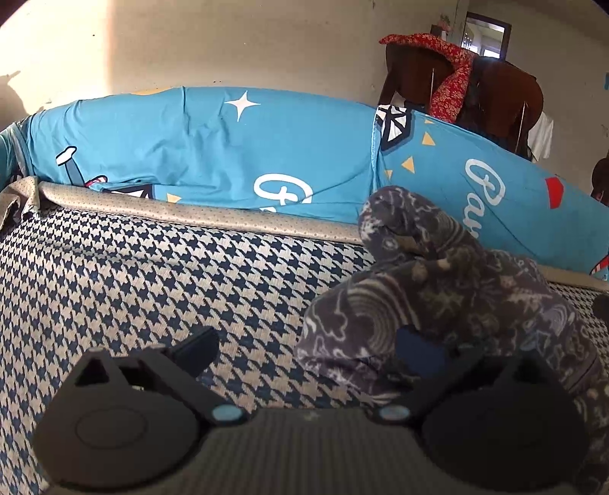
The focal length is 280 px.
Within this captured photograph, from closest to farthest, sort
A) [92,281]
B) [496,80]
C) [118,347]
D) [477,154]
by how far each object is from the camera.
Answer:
[118,347]
[92,281]
[477,154]
[496,80]

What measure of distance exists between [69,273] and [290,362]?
276mm

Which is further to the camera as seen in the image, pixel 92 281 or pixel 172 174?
pixel 172 174

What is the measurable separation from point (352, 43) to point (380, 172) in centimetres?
110.7

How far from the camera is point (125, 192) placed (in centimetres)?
34.5

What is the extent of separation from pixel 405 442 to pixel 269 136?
1.167ft

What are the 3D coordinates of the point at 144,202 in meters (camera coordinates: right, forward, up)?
(-0.231, 0.340, 0.083)

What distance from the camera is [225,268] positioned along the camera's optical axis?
0.30 m

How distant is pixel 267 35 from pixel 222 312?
0.97 meters

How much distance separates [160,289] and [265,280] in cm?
11.2

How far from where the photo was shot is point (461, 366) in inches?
3.06

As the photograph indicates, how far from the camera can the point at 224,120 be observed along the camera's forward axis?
0.33 m

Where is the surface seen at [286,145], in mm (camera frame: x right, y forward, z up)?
(-30, 339, 148)

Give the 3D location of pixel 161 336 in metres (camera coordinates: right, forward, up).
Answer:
(-0.135, 0.225, -0.067)

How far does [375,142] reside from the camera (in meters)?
0.33

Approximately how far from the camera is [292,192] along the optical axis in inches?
14.16

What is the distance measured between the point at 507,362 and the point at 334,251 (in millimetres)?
268

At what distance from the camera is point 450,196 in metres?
0.35

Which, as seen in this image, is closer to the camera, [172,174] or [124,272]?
[124,272]

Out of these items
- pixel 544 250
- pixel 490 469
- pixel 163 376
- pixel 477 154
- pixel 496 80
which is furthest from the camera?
pixel 496 80

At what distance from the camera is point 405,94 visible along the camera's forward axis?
1154mm

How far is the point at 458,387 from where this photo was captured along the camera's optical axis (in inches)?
2.78

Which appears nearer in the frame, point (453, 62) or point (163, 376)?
point (163, 376)
